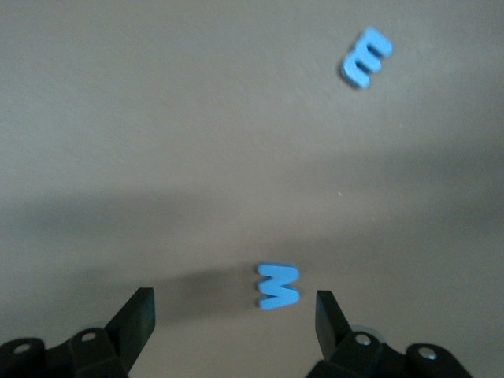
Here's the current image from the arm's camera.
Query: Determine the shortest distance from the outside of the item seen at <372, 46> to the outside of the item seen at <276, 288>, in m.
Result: 0.144
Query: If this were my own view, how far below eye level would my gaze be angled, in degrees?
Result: 81
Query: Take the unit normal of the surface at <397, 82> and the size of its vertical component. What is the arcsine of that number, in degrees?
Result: 90
